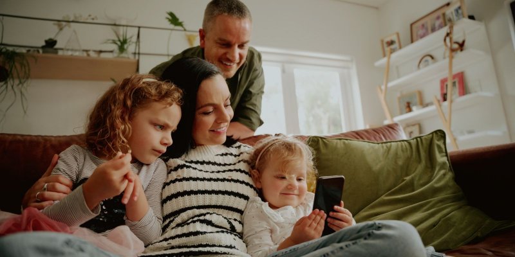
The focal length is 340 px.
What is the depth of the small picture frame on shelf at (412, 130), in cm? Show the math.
Edges: (405, 133), (420, 128)
Actual span ≈ 18.9 cm
Apparent span = √((420 - 405)² + (133 - 128)²) = 16 px
Depth = focal length · actual span / apparent span = 340 · 18.9 / 16 = 401.6 cm
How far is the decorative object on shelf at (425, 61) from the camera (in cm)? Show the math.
Edges: (416, 67), (434, 58)
Actual span ≈ 22.6 cm
Apparent span = √((434 - 416)² + (67 - 58)²) = 20 px
Depth = focal length · actual span / apparent span = 340 · 22.6 / 20 = 384.2 cm
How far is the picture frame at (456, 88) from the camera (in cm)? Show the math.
Edges: (439, 89), (464, 82)
Actual span ≈ 26.9 cm
Apparent span = √((464 - 439)² + (89 - 82)²) = 26 px
Depth = focal length · actual span / apparent span = 340 · 26.9 / 26 = 351.8 cm
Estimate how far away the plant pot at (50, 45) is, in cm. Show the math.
Edges: (41, 49), (57, 49)
Actual span ≈ 12.4 cm
Apparent span = 57 - 41 = 16 px
Depth = focal length · actual span / apparent span = 340 · 12.4 / 16 = 263.5 cm
